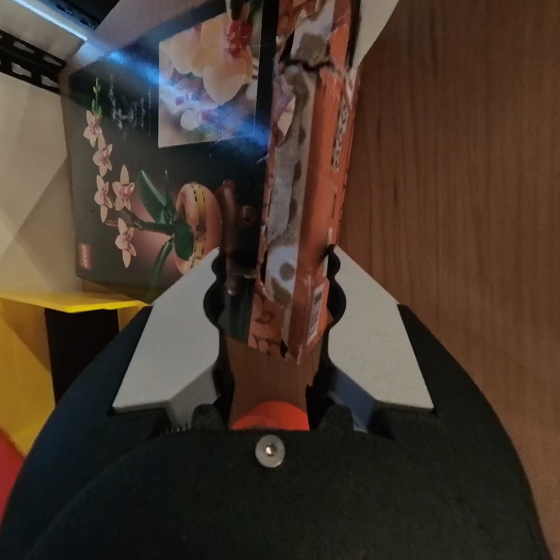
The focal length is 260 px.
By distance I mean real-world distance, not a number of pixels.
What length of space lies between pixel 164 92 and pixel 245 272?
134mm

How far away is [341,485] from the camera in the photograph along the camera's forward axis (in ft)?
0.154

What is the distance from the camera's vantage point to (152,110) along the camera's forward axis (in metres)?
0.175

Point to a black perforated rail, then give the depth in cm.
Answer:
[15, 55], 33.5 cm

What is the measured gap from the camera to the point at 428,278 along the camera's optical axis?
0.151m

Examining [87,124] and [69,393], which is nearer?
[69,393]

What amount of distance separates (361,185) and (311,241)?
68mm

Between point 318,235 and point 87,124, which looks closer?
point 318,235

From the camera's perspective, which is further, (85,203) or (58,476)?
(85,203)

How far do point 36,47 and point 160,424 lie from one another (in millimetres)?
534

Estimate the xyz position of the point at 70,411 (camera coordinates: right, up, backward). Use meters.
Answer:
(-0.049, -0.031, -0.062)

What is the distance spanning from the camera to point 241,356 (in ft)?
0.787

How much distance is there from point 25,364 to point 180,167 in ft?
1.341

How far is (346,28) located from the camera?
10.8cm

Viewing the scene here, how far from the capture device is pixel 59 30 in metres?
0.388

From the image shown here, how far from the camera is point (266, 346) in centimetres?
14.4

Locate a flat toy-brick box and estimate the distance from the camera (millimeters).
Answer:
[184,151], 163 millimeters

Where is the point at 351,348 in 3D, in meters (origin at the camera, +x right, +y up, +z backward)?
(0.021, -0.020, -0.077)

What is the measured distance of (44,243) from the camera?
387 mm
